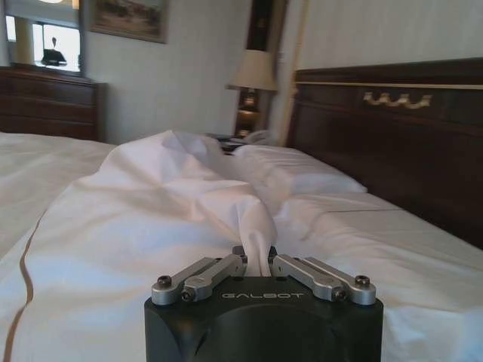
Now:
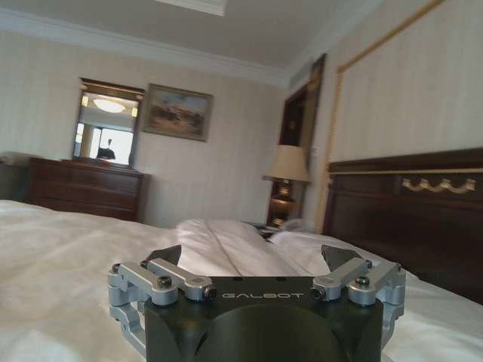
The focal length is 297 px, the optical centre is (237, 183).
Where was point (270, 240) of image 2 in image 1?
[234, 153]
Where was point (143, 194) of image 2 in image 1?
[101, 106]
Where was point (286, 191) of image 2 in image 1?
[252, 101]
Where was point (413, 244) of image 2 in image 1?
[367, 158]
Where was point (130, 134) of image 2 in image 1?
[77, 32]
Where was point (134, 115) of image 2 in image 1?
[76, 7]
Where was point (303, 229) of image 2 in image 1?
[267, 141]
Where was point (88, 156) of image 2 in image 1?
[31, 60]
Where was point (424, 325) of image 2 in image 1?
[358, 238]
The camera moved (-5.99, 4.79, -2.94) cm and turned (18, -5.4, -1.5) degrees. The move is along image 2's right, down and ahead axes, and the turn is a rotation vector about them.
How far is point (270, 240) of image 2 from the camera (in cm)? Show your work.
Same point in image 1: (234, 153)
Lens distortion: small
Without the rotation = (234, 153) rotated by (-18, 5.4, 1.5) degrees = (262, 248)
Shift in x = 262 - 270 = -8 px, too small to triangulate
Estimated depth ≈ 192.5 cm
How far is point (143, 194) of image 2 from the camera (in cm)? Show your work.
Same point in image 1: (101, 106)
Lens distortion: small
Without the rotation = (101, 106) rotated by (-18, 5.4, 1.5) degrees = (138, 199)
Shift in x = 138 - 143 = -5 px, too small to triangulate
Estimated depth ≈ 349.4 cm
